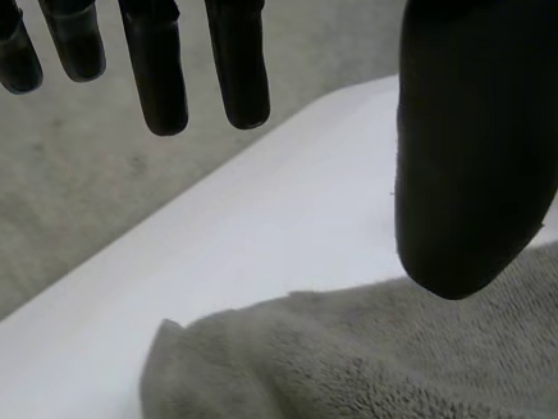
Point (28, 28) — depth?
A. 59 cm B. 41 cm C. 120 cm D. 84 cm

A

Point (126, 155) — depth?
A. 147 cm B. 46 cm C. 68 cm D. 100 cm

C

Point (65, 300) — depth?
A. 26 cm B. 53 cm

B

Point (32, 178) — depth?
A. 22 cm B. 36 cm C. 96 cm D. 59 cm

D

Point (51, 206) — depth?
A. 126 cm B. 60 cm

B

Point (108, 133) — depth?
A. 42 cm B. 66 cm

B

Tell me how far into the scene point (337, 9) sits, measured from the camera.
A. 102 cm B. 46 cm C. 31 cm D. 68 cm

A

